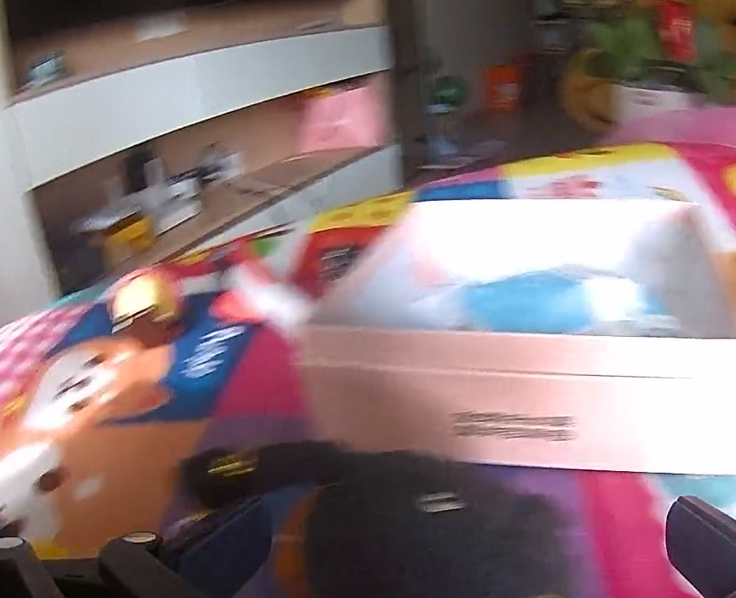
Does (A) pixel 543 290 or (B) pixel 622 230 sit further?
(B) pixel 622 230

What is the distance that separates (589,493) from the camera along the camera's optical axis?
23.7 centimetres

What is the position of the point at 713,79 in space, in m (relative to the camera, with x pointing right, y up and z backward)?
(0.662, 0.457, -1.008)

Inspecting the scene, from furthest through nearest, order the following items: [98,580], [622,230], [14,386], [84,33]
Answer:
[84,33] > [14,386] > [622,230] > [98,580]

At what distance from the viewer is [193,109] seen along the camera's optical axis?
63.70 inches

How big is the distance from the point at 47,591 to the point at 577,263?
1.256 feet

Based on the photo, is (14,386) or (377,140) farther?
(377,140)

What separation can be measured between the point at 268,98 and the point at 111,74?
0.62m

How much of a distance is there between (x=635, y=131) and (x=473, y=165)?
1.97 m

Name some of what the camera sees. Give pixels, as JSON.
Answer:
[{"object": "black plush", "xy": [449, 548]}]

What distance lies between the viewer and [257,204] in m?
1.88

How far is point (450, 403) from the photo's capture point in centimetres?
24.9

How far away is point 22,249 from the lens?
119.1cm

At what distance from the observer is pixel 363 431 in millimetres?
274

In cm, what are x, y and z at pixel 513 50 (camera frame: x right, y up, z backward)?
(118.1, 217.7, -483.6)

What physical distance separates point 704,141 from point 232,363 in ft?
2.09

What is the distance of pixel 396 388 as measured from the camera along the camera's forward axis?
0.840 feet

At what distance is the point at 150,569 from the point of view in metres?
0.08
